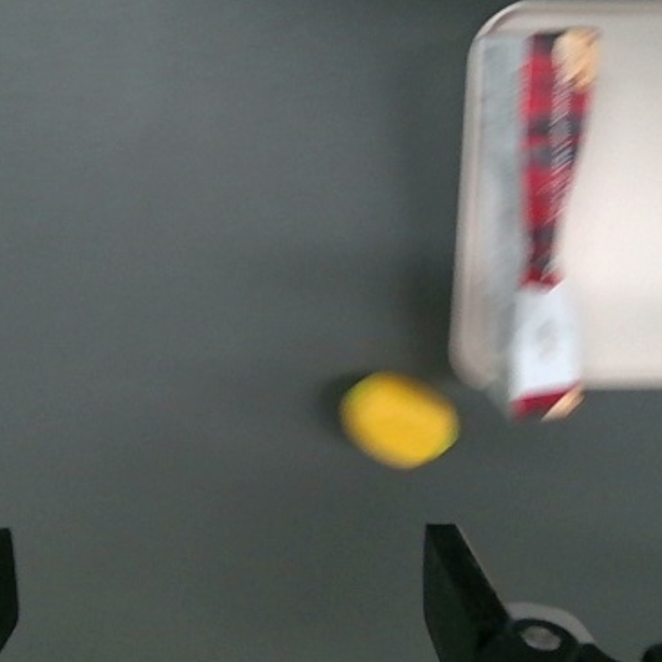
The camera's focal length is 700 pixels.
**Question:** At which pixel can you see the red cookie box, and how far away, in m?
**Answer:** (x=548, y=205), 0.47 metres

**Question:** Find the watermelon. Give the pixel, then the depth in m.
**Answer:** watermelon not visible

